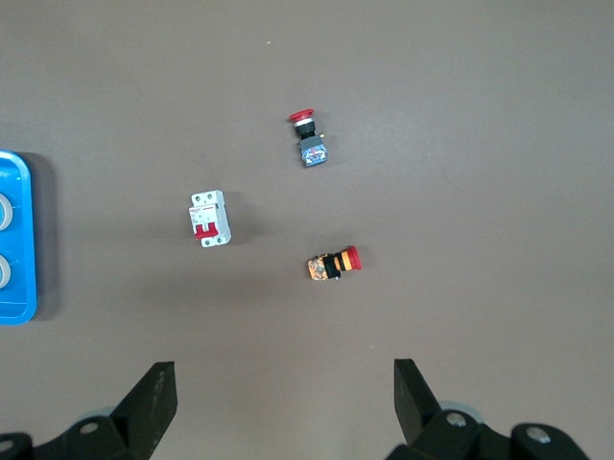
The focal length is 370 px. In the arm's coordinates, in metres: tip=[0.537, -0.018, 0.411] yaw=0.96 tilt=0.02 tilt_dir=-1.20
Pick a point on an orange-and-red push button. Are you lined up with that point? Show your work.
Orange-and-red push button: at (334, 264)
Spot straight below the gripper: (303, 233)
Error right in the image ~ 0.047 m
Error up in the image ~ -0.044 m
Image right, in the arm's axes = (cos(yaw), sin(yaw)) = (cos(0.96), sin(0.96)) = (0.574, 0.819)
Image up, in the arm's axes = (-sin(yaw), cos(yaw)) = (-0.819, 0.574)
Move = error right * image right + error up * image up = 0.047 * (0.574, 0.819) + (-0.044) * (-0.819, 0.574) = (0.063, 0.013) m
Target = tip + move = (0.537, -0.018) + (0.063, 0.013) = (0.600, -0.005) m
Distance to move = sqrt(0.063**2 + 0.013**2) = 0.064 m
Lined up (within 0.02 m)? 0.064 >= 0.02, so no
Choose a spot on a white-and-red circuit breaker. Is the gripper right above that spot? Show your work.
White-and-red circuit breaker: at (209, 218)
Spot straight below the gripper: (303, 233)
Error right in the image ~ -0.125 m
Error up in the image ~ 0.032 m
Image right, in the arm's axes = (cos(yaw), sin(yaw)) = (cos(0.96), sin(0.96)) = (0.574, 0.819)
Image up, in the arm's axes = (-sin(yaw), cos(yaw)) = (-0.819, 0.574)
Move = error right * image right + error up * image up = -0.125 * (0.574, 0.819) + 0.032 * (-0.819, 0.574) = (-0.098, -0.084) m
Target = tip + move = (0.537, -0.018) + (-0.098, -0.084) = (0.439, -0.102) m
Distance to move = sqrt((-0.098)**2 + (-0.084)**2) = 0.129 m
Lined up (within 0.02 m)? 0.129 >= 0.02, so no
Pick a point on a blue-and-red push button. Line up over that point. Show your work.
Blue-and-red push button: at (309, 140)
Spot straight below the gripper: (303, 233)
Error right in the image ~ 0.012 m
Error up in the image ~ 0.138 m
Image right, in the arm's axes = (cos(yaw), sin(yaw)) = (cos(0.96), sin(0.96)) = (0.574, 0.819)
Image up, in the arm's axes = (-sin(yaw), cos(yaw)) = (-0.819, 0.574)
Move = error right * image right + error up * image up = 0.012 * (0.574, 0.819) + 0.138 * (-0.819, 0.574) = (-0.106, 0.089) m
Target = tip + move = (0.537, -0.018) + (-0.106, 0.089) = (0.431, 0.071) m
Distance to move = sqrt((-0.106)**2 + 0.089**2) = 0.138 m
Already lined up (within 0.02 m)? 0.138 >= 0.02, so no
